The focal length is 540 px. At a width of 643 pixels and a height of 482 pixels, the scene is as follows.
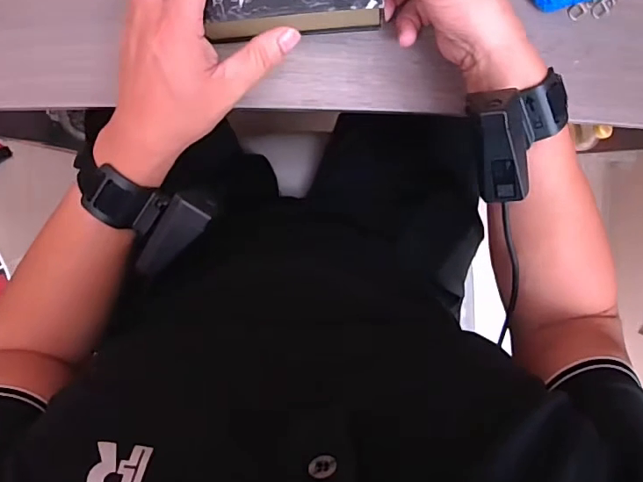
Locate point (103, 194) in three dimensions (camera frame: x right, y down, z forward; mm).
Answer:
(-141, -30, 332)

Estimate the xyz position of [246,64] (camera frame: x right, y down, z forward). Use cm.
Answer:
(-4.5, -11.1, 32.7)

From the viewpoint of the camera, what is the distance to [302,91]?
0.39 metres

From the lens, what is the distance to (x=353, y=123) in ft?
1.99

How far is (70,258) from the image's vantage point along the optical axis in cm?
35.2

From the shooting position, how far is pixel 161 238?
355 mm

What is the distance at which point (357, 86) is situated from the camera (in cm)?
39.0

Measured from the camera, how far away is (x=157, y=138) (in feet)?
1.09

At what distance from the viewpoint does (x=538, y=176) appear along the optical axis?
1.099ft

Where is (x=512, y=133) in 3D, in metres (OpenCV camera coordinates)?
(0.113, -0.057, 0.296)

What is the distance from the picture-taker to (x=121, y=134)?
33.1 cm

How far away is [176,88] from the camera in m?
0.32

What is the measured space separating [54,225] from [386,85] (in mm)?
268
